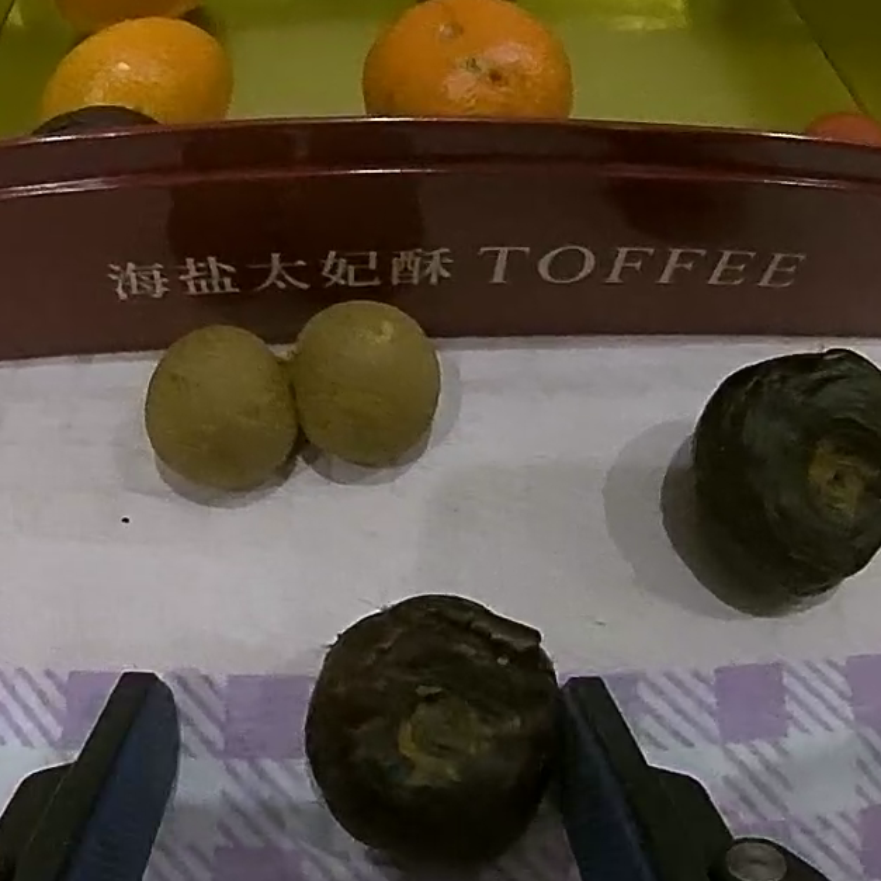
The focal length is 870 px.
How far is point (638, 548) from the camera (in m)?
0.139
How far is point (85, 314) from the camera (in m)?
0.144
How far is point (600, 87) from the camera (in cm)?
19.4
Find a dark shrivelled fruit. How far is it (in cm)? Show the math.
Pixel: (430, 735)
Edge pixels: (306, 717), (556, 742)
Size in pixels = √((556 - 306)² + (742 - 717)²) = 251 px
Real size ≈ 3.3 cm
Depth = focal length × real size / size in pixels = 870 × 3.3 / 251 = 11.4 cm
